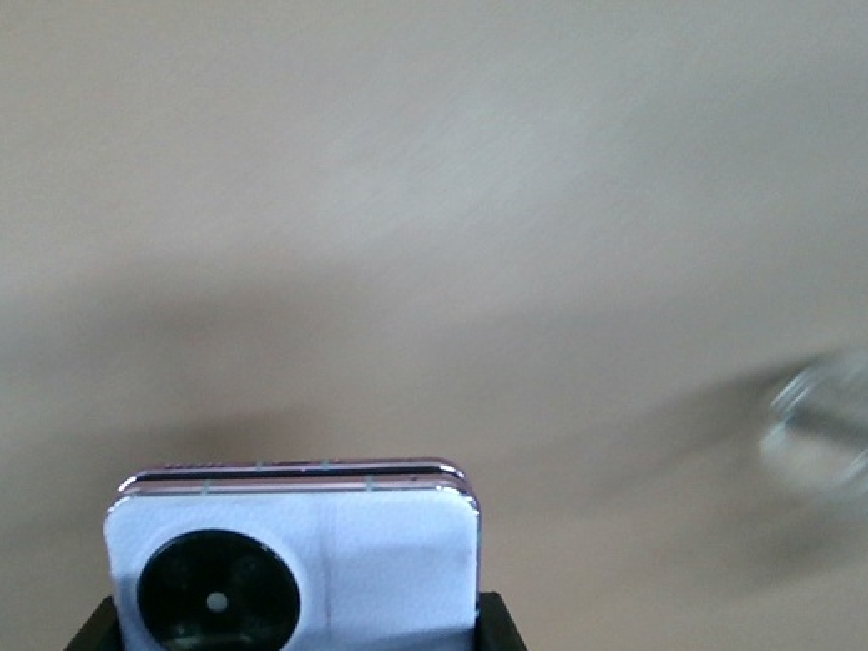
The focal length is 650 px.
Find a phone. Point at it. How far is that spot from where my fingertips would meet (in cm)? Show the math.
Where the fingertips would meet: at (303, 611), depth ~ 16.4 cm
Phone: at (296, 598), depth ~ 12.5 cm
Ahead = object depth - fingertip depth = 12.5 - 16.4 = -3.9 cm
Right of the fingertips ~ 0.1 cm
Down from the fingertips ~ -1.7 cm
Distance = sqrt(ahead**2 + right**2 + down**2) = sqrt((-3.9)**2 + 0.1**2 + (-1.7)**2) = 4.3 cm
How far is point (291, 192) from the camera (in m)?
0.251
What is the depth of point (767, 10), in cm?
24.7
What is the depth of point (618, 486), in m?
0.280
